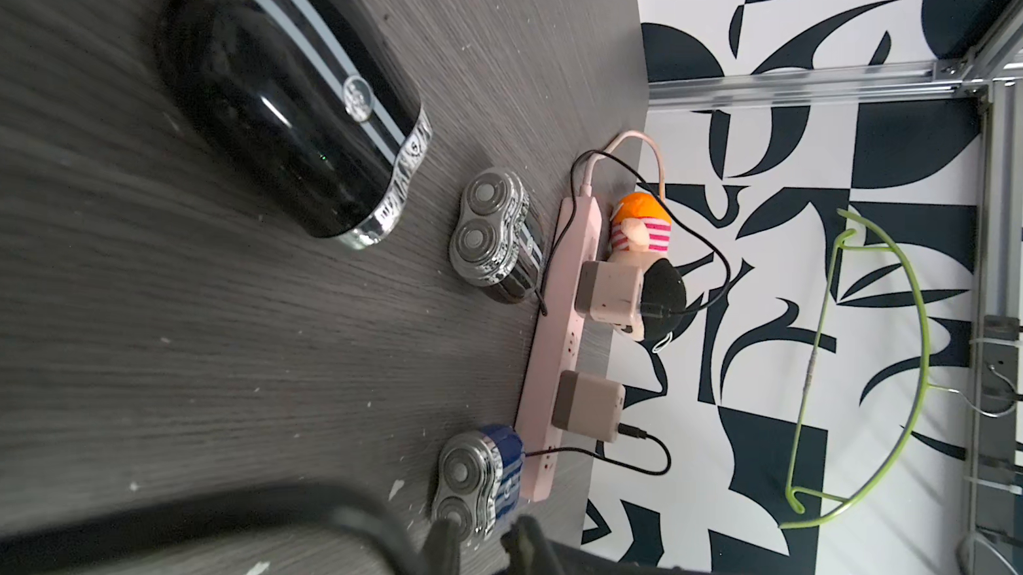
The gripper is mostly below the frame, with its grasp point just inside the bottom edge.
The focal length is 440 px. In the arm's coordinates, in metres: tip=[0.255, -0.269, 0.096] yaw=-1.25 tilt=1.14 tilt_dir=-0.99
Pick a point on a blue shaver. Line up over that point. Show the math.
Blue shaver: pixel (484, 475)
Spot straight below the gripper: (232, 450)
Gap right in the picture ≈ 0.106 m
Gap up in the picture ≈ -0.065 m
Picture right, in the arm's axes = (cos(yaw), sin(yaw)) = (cos(-1.25), sin(-1.25)) = (0.315, -0.949)
Picture up, in the arm's axes = (-sin(yaw), cos(yaw)) = (0.949, 0.315)
Move = gap right × picture right + gap up × picture up = 0.106 × (0.315, -0.949) + (-0.065) × (0.949, 0.315) = (-0.028, -0.121) m
New position = tip + move = (0.255, -0.269) + (-0.028, -0.121) = (0.227, -0.390) m
Length of the move = √((-0.028)² + (-0.121)²) = 0.124 m
Already lined up (within 0.02 m)? 0.124 ≥ 0.02, so no
